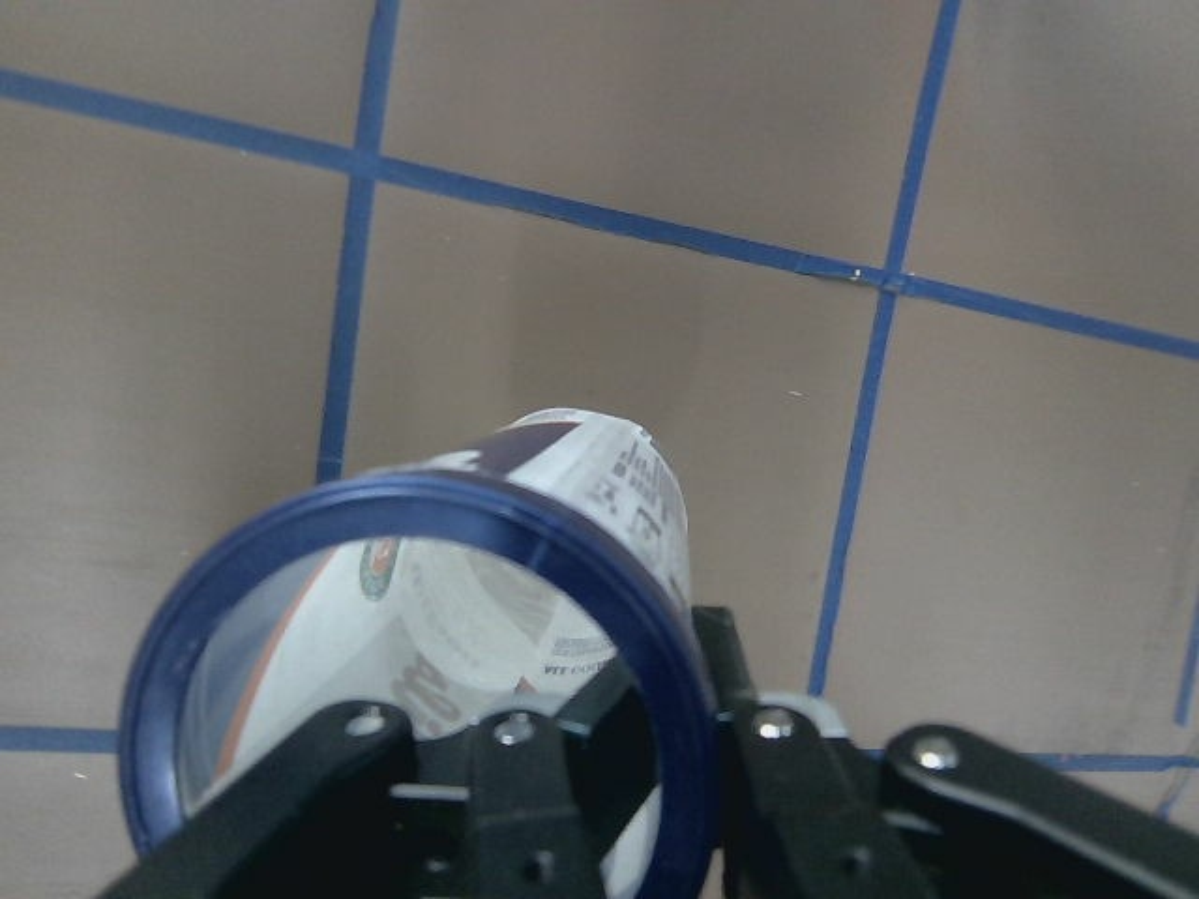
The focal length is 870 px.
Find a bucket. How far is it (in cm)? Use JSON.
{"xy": [480, 575], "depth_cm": 19.7}
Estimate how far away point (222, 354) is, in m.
0.339
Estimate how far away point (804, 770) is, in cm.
9.8
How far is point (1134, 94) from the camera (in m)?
0.445
